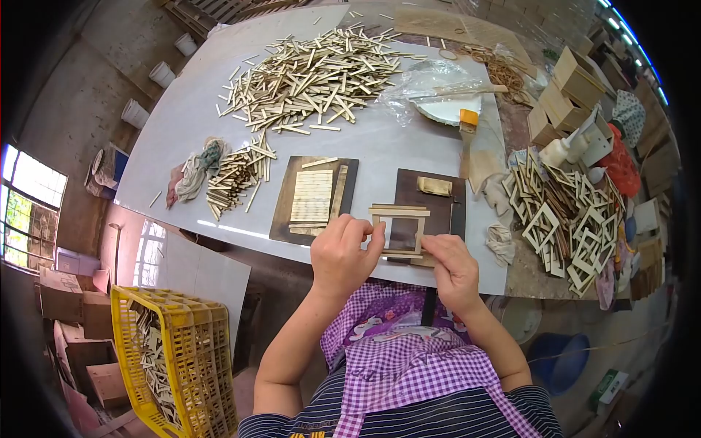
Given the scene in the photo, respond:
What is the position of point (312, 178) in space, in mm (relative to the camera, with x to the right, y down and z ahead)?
(-68, -97, 464)

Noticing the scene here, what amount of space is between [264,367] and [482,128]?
0.69 m

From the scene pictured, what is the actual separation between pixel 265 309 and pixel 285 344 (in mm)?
865

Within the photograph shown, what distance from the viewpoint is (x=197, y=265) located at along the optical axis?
724 millimetres

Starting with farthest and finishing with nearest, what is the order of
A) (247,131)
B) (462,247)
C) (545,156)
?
(247,131) → (545,156) → (462,247)

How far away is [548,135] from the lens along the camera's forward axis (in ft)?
1.14

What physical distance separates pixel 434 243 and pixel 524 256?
28.7 centimetres

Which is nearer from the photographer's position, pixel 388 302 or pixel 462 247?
pixel 462 247

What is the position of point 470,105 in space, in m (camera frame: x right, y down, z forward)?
(0.296, -0.278, 0.411)

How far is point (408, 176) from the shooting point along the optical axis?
431mm

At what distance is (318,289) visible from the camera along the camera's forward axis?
0.30 meters

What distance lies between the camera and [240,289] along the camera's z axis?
67.7cm

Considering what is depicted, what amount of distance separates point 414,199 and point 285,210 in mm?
263

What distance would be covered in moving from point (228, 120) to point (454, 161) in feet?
2.10

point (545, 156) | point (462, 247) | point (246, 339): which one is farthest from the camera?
point (246, 339)

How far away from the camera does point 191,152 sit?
1.845ft

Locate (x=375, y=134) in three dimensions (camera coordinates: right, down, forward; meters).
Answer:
(0.069, -0.202, 0.477)

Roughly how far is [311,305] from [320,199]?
0.22 meters

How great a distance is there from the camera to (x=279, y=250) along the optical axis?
17.33 inches

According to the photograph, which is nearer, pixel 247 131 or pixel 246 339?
pixel 247 131

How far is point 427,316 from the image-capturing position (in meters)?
0.43

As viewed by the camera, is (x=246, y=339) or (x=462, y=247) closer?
(x=462, y=247)

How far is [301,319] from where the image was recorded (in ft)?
1.00
